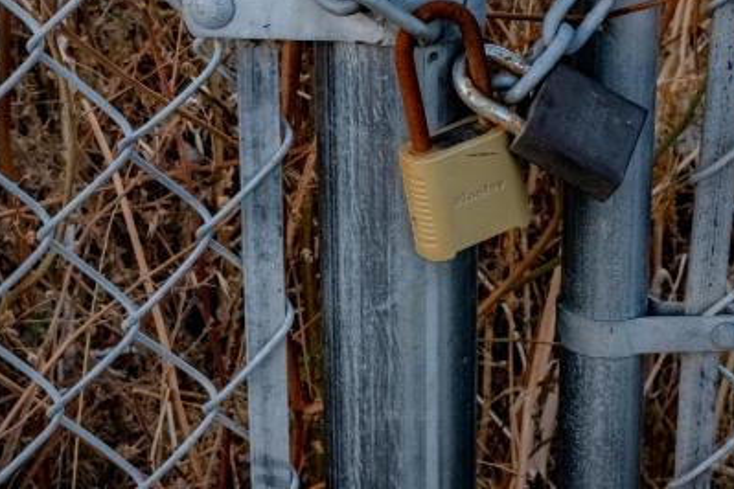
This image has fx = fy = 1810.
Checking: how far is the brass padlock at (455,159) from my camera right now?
About 29.5 inches
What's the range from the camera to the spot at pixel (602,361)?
About 33.1 inches
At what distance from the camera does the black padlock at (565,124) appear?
About 29.6 inches
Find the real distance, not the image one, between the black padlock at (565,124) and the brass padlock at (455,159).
About 1.9 inches
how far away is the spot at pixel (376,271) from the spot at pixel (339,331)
About 1.5 inches
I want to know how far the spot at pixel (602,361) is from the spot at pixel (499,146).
About 5.7 inches
